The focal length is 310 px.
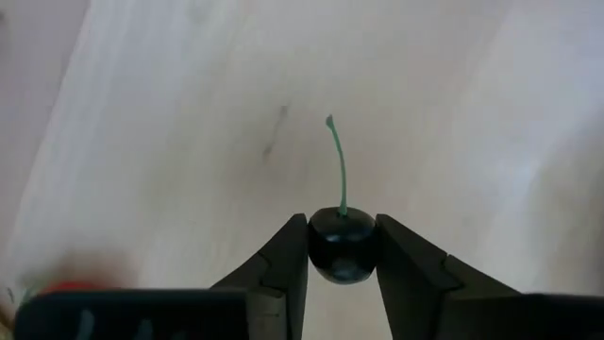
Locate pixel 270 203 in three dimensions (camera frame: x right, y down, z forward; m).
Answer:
(-0.014, 0.013, 0.127)

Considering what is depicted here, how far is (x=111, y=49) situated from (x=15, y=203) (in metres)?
0.066

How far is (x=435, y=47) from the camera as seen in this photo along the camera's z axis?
4.88 inches

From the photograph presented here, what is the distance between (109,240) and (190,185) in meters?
0.038

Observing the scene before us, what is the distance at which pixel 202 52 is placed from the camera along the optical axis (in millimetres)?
110

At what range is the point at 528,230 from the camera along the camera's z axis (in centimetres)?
15.4

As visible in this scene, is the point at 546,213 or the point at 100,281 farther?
the point at 546,213

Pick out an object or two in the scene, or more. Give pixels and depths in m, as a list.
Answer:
- green stem (343,177): 0.128 m

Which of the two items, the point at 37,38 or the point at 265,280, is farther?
the point at 37,38

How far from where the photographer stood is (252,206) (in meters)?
0.126

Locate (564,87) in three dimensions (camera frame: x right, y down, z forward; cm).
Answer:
(11.9, -3.9, 13.9)

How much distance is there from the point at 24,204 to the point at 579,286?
26.8 cm

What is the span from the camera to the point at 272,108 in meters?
0.118

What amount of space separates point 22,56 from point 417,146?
14.9cm

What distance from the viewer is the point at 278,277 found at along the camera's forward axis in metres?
0.062

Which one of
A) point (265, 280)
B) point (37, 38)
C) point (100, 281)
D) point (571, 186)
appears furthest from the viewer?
point (571, 186)

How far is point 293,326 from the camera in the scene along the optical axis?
0.074 metres

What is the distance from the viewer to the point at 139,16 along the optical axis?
0.104 meters
